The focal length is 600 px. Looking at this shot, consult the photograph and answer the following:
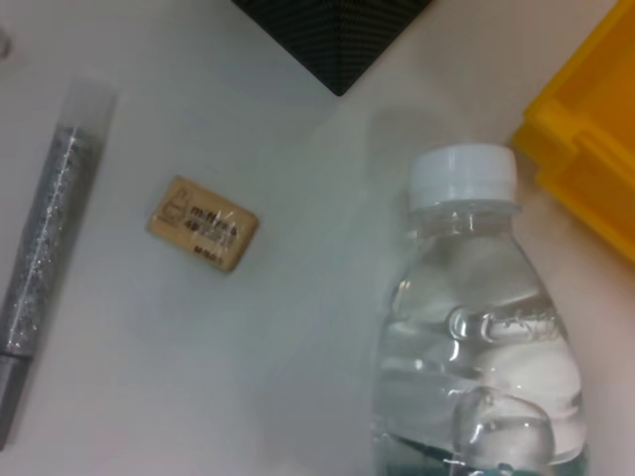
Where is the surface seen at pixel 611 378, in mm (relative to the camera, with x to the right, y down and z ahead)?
(95, 46, 200)

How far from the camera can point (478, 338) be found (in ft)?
0.561

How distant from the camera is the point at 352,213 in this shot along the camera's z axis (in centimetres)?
21.1

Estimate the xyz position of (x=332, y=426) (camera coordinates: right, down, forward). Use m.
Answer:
(0.003, 0.062, 0.200)

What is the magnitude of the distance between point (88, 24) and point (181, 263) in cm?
9.6

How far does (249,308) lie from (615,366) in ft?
0.404

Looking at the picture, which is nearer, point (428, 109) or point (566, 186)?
point (566, 186)

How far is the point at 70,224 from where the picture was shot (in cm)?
20.7

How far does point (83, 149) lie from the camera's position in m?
0.208

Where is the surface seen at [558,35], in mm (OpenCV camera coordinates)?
(84, -74, 219)

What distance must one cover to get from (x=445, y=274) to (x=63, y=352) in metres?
0.131

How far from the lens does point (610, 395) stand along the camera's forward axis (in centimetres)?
19.9

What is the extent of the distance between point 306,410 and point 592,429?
9.4 centimetres

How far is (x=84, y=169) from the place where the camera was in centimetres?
20.9

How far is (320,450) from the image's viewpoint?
19.9cm

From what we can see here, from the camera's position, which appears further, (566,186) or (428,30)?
(428,30)

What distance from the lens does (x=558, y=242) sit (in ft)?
0.678

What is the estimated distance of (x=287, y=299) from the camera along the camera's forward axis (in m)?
0.207

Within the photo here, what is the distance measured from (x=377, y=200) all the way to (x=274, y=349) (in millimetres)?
63
